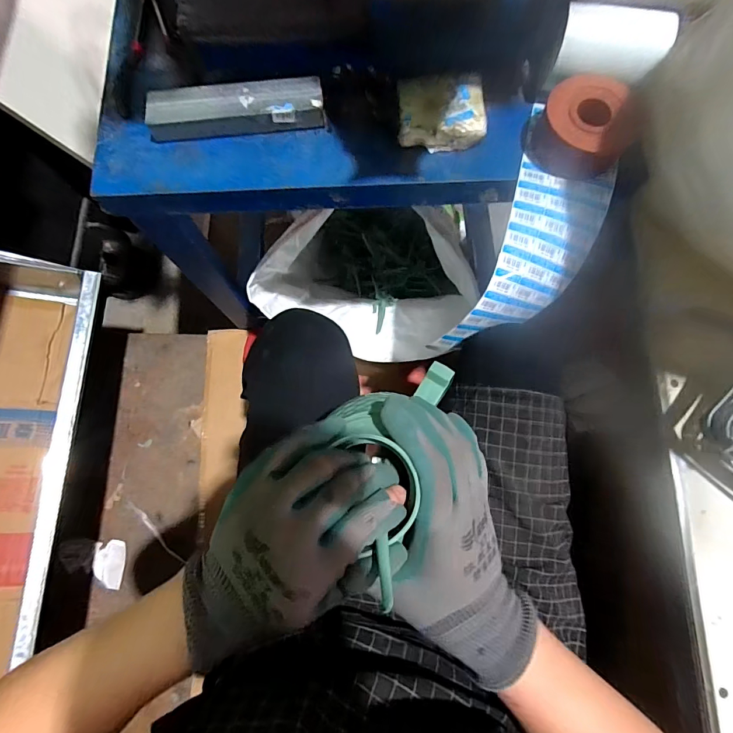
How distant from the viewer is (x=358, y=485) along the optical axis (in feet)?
0.809

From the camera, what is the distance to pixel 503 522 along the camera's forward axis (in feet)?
1.344

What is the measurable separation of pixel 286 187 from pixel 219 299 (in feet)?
1.428

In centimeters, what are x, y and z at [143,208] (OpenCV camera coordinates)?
(-28.2, -20.0, 49.9)

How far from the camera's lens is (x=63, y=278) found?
0.830 m

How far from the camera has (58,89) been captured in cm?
86.4

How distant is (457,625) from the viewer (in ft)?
0.834

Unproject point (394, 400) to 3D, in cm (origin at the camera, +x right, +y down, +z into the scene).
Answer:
(2.0, 2.5, 29.0)

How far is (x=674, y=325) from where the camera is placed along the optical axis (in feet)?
1.628

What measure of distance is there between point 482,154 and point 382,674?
52.5 cm

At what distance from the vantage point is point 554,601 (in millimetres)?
410

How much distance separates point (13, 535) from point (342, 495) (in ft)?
2.767

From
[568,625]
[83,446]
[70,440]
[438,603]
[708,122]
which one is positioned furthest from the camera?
[83,446]

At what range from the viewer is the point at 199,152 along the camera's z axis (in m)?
0.472

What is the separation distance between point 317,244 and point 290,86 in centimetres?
67.2

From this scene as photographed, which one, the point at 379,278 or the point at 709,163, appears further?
the point at 379,278

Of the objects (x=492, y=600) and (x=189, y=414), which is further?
(x=189, y=414)

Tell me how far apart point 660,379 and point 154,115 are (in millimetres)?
672

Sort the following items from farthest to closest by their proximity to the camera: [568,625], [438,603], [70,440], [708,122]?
[70,440], [568,625], [708,122], [438,603]

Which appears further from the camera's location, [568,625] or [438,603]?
[568,625]

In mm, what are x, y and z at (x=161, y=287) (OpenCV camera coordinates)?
(-605, -234, 1163)

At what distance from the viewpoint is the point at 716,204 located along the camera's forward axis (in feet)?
1.291

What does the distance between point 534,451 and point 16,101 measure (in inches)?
43.52
